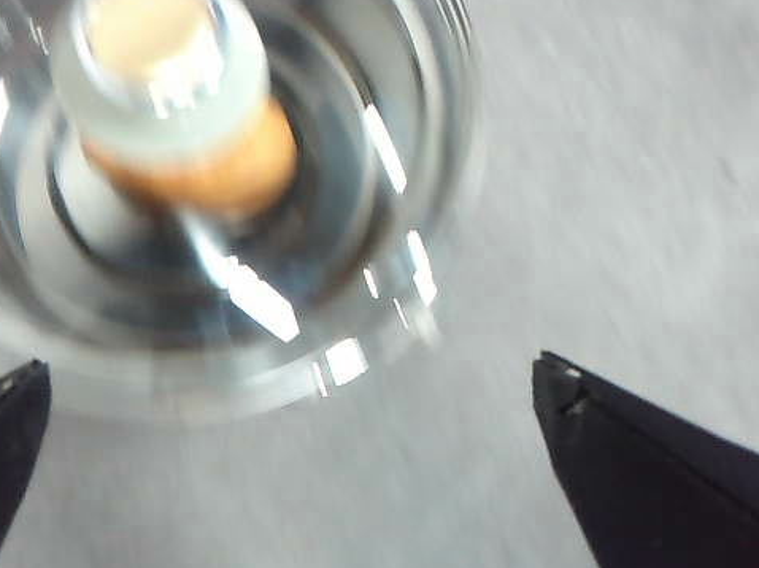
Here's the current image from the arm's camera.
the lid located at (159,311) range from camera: 355 millimetres
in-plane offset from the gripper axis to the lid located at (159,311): left 66 millimetres, then down 88 millimetres
